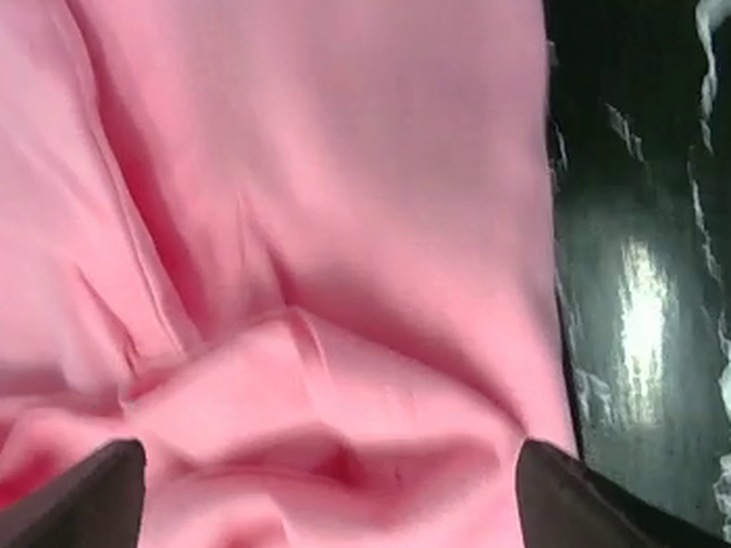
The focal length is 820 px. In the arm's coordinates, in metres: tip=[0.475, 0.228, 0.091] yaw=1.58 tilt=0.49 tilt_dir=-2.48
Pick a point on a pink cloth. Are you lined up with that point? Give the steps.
Pink cloth: at (159, 132)
Going straight down, the gripper lands at: (410, 314)
Gap right in the picture ≈ -0.065 m
Gap up in the picture ≈ 0.042 m
Picture right, in the arm's axes = (cos(yaw), sin(yaw)) = (cos(1.58), sin(1.58)) = (-0.009, 1.000)
Picture up, in the arm's axes = (-sin(yaw), cos(yaw)) = (-1.000, -0.009)
Move = gap right * picture right + gap up * picture up = -0.065 * (-0.009, 1.000) + 0.042 * (-1.000, -0.009) = (-0.041, -0.065) m
New position = tip + move = (0.475, 0.228) + (-0.041, -0.065) = (0.434, 0.163) m
Distance to move = sqrt((-0.041)^2 + (-0.065)^2) = 0.077 m
Lined up (within 0.02 m)? 0.077 >= 0.02, so no
